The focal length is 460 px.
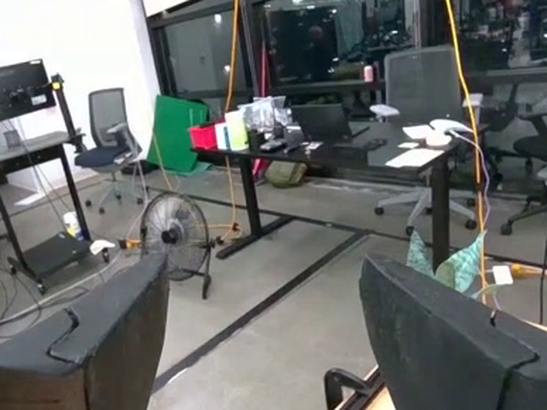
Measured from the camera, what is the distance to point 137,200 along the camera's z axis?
4596mm

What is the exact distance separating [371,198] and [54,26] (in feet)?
12.74

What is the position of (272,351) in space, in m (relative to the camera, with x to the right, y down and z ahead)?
(-0.014, 0.722, 2.276)

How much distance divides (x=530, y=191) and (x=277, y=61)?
2.68 metres

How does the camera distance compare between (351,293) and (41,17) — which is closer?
(351,293)

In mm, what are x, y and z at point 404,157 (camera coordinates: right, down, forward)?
(643, -236, 2345)

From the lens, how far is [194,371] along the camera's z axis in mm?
2187

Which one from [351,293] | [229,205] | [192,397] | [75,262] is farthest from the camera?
[229,205]

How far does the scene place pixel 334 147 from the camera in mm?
2708

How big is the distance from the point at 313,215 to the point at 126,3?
3.48m

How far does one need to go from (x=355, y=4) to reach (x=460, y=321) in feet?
15.12

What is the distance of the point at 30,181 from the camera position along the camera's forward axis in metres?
4.60

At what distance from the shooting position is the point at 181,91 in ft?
19.00

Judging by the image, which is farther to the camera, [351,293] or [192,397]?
[351,293]

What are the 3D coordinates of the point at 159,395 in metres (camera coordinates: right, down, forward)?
(-0.525, 0.868, 2.046)

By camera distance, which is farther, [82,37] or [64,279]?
[82,37]

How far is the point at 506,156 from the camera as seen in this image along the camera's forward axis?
12.358 feet

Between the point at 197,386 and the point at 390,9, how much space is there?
349.3 cm

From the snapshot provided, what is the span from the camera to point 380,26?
4150mm

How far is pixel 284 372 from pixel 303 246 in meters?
1.35

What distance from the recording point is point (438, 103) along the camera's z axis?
3.49m

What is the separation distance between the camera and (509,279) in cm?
272.8

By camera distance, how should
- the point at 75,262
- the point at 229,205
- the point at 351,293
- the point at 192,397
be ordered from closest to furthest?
the point at 192,397 < the point at 351,293 < the point at 75,262 < the point at 229,205
